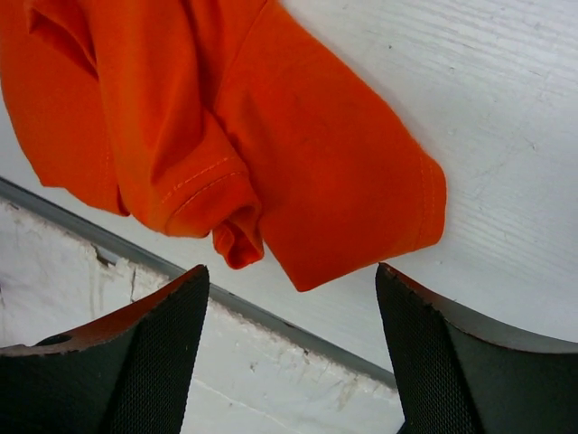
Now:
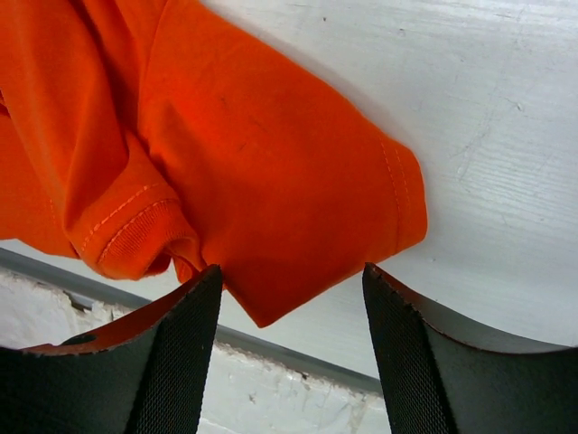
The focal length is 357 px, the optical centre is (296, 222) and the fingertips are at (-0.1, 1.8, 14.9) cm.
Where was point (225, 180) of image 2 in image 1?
[284, 165]
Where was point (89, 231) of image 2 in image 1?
[173, 187]
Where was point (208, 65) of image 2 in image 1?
[288, 67]
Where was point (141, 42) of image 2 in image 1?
[235, 37]
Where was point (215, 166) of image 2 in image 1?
[280, 152]
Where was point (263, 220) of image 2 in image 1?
[311, 204]
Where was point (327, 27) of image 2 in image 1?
[391, 54]
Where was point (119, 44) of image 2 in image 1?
[211, 34]
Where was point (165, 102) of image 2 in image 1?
[245, 91]
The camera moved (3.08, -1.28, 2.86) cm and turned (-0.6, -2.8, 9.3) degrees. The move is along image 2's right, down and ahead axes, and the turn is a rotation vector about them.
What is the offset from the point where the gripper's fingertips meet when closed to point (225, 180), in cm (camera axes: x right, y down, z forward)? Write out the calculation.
In image 1: (284, 165)
Lens distortion: small
Without the rotation = (284, 165) rotated by (0.6, 2.8, -9.3) degrees = (292, 163)
Disparity in x = 292 − 225 = 67 px
Pixels from centre = 292 − 296 = -4 px
Depth = (focal length × move right − pixels from centre × move ahead) ÷ disparity = (357 × 3.08 − (-4) × 2.86) ÷ 67 = (1099.56 − (-11.44)) ÷ 67 = 1111 ÷ 67 = 16.6 cm
Right of the camera = (x − centre x) × depth ÷ focal length = (225 − 296) × 16.6 ÷ 357 = -3.3 cm
Down from the camera = (y − centre y) × depth ÷ focal length = (180 − 222) × 16.6 ÷ 357 = -2.0 cm
From the fingertips = (right, down, depth) − fingertips = (-3.3, -2.0, 16.6) − (-0.1, 1.8, 14.9) = (-3.2, -3.8, 1.7) cm
If I closed now, would that point be between the fingertips? no
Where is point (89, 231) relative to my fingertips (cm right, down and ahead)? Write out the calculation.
In image 1: (173, 187)
Lens distortion: small
Without the rotation = (173, 187) rotated by (0.6, 2.8, -9.3) degrees = (188, 202)
Disparity in x = 188 − 89 = 99 px
Pixels from centre = 188 − 296 = -108 px
Depth = (focal length × move right − pixels from centre × move ahead) ÷ disparity = (357 × 3.08 − (-108) × 2.86) ÷ 99 = (1099.56 − (-308.88)) ÷ 99 = 1408.44 ÷ 99 = 14.2 cm
Right of the camera = (x − centre x) × depth ÷ focal length = (89 − 296) × 14.2 ÷ 357 = -8.2 cm
Down from the camera = (y − centre y) × depth ÷ focal length = (231 − 222) × 14.2 ÷ 357 = 0.4 cm
From the fingertips = (right, down, depth) − fingertips = (-8.2, 0.4, 14.2) − (-0.1, 1.8, 14.9) = (-8.1, -1.4, -0.7) cm
If I closed now, would that point be between the fingertips? no
